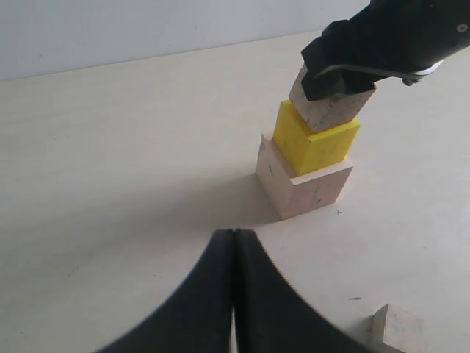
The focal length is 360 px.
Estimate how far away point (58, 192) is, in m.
0.454
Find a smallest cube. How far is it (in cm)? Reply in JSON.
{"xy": [396, 329], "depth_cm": 33.9}
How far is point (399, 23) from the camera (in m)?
0.235
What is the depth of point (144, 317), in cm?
36.8
